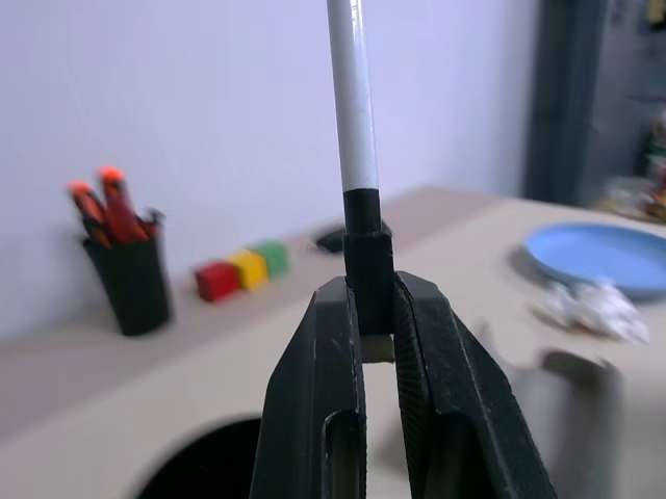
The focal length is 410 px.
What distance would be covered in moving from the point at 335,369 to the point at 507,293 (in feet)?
1.559

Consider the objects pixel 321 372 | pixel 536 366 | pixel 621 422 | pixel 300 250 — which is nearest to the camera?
pixel 321 372

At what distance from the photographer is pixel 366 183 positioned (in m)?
0.097

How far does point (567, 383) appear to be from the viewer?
336 mm

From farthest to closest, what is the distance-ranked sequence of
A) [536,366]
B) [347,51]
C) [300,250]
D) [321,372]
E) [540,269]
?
[300,250] > [540,269] > [536,366] > [347,51] > [321,372]

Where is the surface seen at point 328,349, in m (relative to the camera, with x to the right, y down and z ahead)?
(-0.001, 0.016, 0.068)

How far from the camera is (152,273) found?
0.448 meters

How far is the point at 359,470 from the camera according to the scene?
0.203 ft

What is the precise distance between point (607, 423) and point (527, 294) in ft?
0.682

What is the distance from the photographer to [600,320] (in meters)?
0.393

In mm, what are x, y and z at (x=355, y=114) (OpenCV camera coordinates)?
(5, -33, 97)

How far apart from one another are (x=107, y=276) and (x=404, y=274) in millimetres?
421

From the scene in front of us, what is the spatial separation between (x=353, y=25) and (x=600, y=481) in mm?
298

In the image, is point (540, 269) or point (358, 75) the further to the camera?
point (540, 269)

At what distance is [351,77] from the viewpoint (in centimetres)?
9.6

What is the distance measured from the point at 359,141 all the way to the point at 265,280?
0.488m

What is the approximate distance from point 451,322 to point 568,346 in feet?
1.262

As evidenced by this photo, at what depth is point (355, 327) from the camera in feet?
0.253

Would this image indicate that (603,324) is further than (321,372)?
Yes

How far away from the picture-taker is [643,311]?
438 mm

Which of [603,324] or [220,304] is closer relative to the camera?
[603,324]

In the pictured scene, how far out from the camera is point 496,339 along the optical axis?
40.9 cm

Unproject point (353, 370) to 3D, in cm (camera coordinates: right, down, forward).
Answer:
(0.3, 1.9, 6.4)
